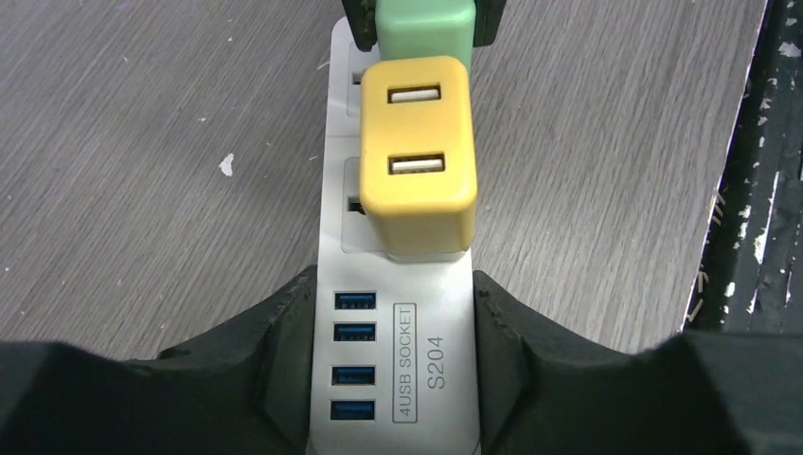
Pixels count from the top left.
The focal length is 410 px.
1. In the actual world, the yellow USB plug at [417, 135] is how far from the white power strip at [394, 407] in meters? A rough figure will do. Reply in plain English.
That's roughly 0.07 meters.
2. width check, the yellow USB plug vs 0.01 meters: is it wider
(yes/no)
Yes
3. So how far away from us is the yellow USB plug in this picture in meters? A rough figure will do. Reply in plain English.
Maybe 0.09 meters.
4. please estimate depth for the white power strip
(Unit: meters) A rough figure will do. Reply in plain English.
The depth is 0.11 meters.
